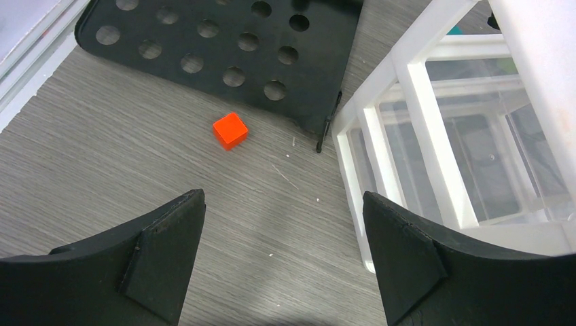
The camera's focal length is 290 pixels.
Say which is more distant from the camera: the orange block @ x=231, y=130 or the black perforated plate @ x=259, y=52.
black perforated plate
